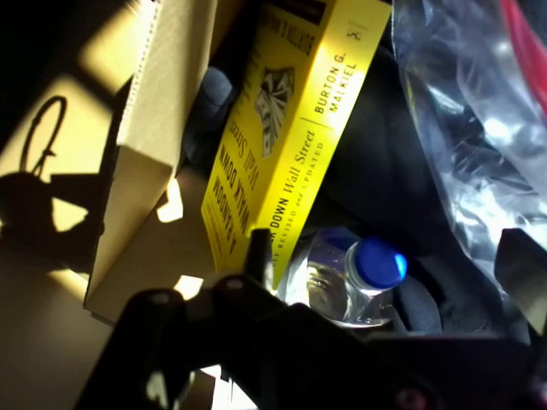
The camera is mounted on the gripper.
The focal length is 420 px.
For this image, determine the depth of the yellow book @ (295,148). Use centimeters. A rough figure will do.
About 24 centimeters from the camera.

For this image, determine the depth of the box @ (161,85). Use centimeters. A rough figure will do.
About 21 centimeters from the camera.

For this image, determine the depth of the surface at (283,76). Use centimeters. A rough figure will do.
About 25 centimeters from the camera.

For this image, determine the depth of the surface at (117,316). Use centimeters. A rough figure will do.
About 36 centimeters from the camera.

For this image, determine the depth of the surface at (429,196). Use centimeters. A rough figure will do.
About 22 centimeters from the camera.

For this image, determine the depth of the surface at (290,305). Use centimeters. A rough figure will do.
About 10 centimeters from the camera.

